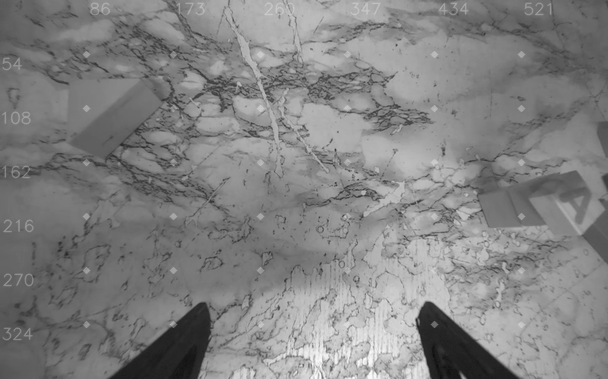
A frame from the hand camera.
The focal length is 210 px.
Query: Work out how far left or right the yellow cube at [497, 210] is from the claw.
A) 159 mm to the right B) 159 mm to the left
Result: A
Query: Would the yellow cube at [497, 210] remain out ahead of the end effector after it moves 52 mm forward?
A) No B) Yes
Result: B
